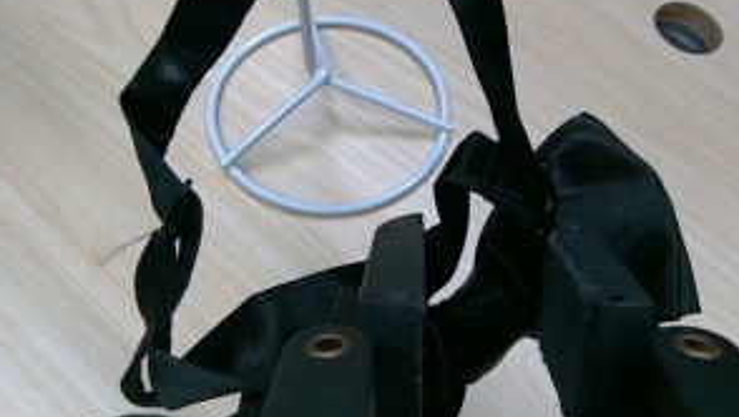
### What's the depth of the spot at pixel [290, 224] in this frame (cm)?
28.8 cm

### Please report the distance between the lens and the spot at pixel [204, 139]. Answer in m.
0.312 m

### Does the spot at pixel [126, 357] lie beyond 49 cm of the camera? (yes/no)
no

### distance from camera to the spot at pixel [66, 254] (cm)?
28.1 cm

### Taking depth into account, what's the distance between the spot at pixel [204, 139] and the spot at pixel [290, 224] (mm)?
71 mm

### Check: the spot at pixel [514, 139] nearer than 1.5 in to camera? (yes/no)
no

